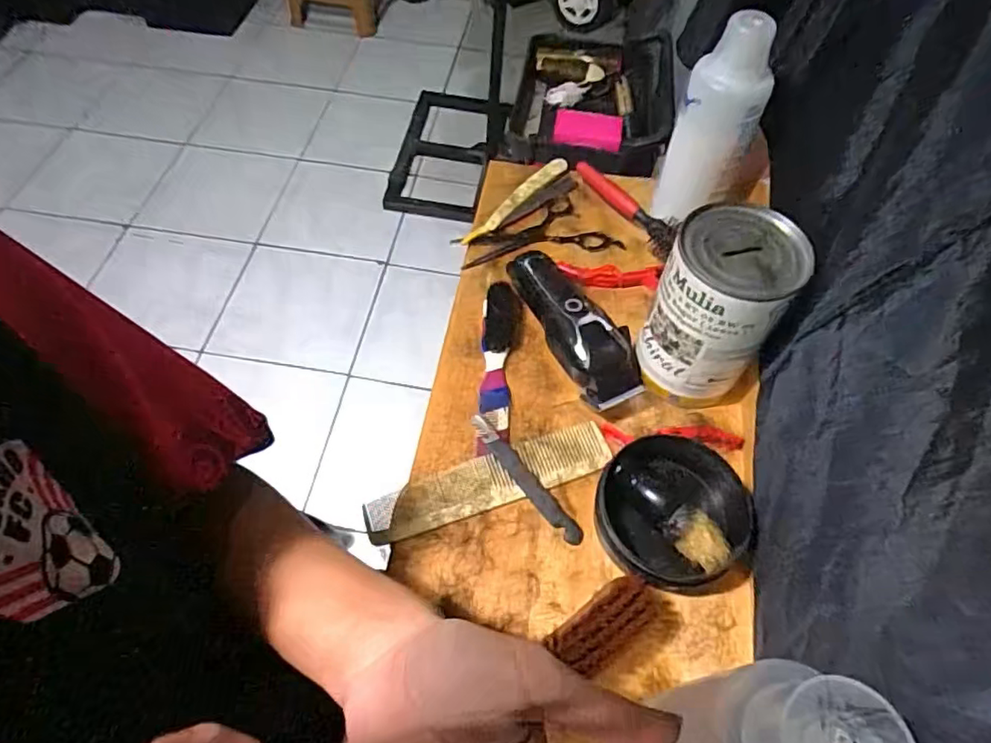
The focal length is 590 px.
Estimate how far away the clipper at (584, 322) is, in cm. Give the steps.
Opposite edges: (525, 252), (628, 400)
Physical size ≈ 15.0 cm
Size in pixels = √((628 − 525)² + (400 − 252)²) = 180 px
Distance from the camera = focal length × physical size ÷ size in pixels = 590 × 15.0 ÷ 180 = 49.2 cm
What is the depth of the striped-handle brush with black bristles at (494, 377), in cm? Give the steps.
Opposite edges: (509, 283), (497, 434)
Physical size ≈ 12.4 cm
Size in pixels = √((509 − 497)² + (434 − 283)²) = 151 px
Distance from the camera = focal length × physical size ÷ size in pixels = 590 × 12.4 ÷ 151 = 48.5 cm
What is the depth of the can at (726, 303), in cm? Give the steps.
Opposite edges: (767, 208), (672, 398)
Physical size ≈ 15.8 cm
Size in pixels = √((767 − 672)² + (398 − 208)²) = 212 px
Distance from the camera = focal length × physical size ÷ size in pixels = 590 × 15.8 ÷ 212 = 44.0 cm
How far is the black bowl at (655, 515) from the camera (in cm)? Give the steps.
Opposite edges: (593, 513), (754, 513)
Physical size ≈ 11.1 cm
Size in pixels = 754 − 593 = 161 px
Distance from the camera = focal length × physical size ÷ size in pixels = 590 × 11.1 ÷ 161 = 40.7 cm
